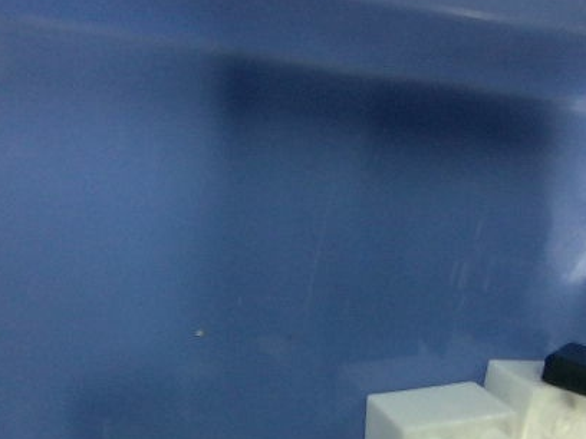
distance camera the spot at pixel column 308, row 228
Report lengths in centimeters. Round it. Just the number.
16
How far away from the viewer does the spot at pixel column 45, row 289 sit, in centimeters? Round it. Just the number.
14
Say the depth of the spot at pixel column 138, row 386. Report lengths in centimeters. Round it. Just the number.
15
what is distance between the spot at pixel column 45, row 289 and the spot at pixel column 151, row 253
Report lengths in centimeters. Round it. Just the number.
2
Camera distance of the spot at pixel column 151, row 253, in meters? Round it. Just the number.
0.15
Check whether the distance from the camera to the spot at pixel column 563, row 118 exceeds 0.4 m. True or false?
false
